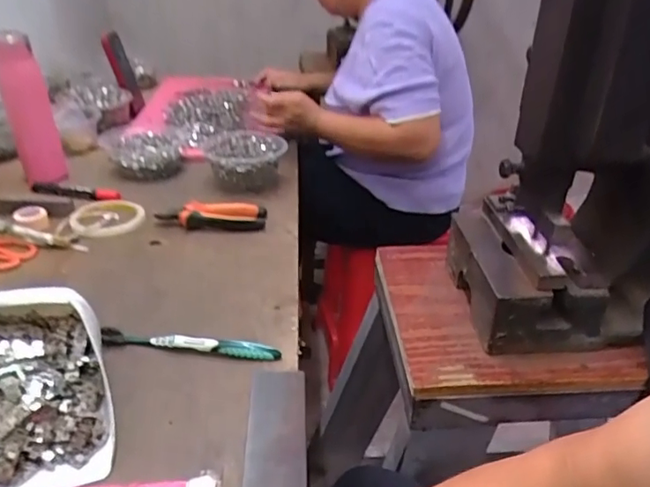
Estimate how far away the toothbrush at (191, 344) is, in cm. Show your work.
Edge pixels: (101, 335), (282, 353)
Real size across the view ≈ 18.3 cm
Size in the image = sqrt((282 - 101)^2 + (353 - 335)^2) = 182 px
Focal length ≈ 550 px
Depth = focal length * real size / size in the image = 550 * 18.3 / 182 = 55.3 cm
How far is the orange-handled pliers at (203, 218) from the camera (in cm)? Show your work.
Edge pixels: (153, 215), (267, 217)
Real size across the view ≈ 16.3 cm
Size in the image = sqrt((267 - 153)^2 + (217 - 215)^2) = 114 px
Depth = focal length * real size / size in the image = 550 * 16.3 / 114 = 78.6 cm
